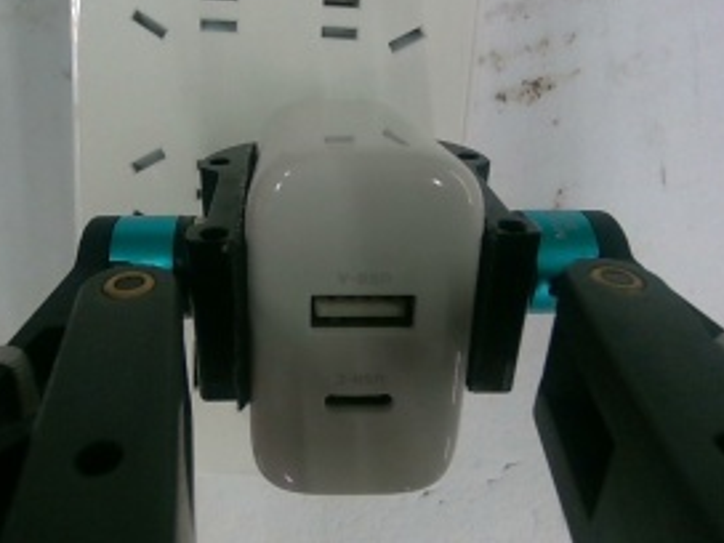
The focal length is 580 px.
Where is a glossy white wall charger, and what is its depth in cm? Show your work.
Location: (365, 208)
Edge pixels: (251, 298), (472, 298)
Size in the image = 472 - 251 = 221 px
Real size: about 3.3 cm
Depth = focal length * real size / size in the image = 580 * 3.3 / 221 = 8.7 cm
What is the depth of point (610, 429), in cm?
6.2
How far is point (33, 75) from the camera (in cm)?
14.8
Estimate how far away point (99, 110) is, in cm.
12.3
